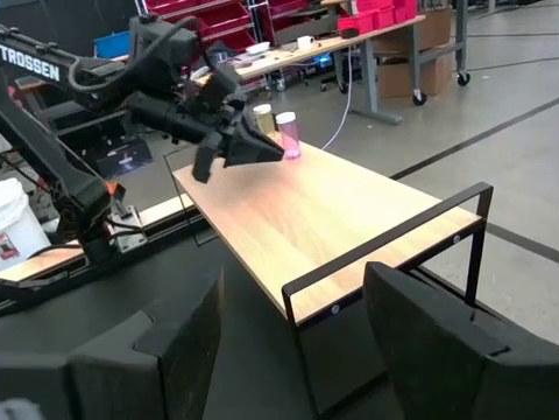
Counting only the direction the gripper points, the bottle located at <287, 117> is ahead of the jaw tips by 44.8 cm.
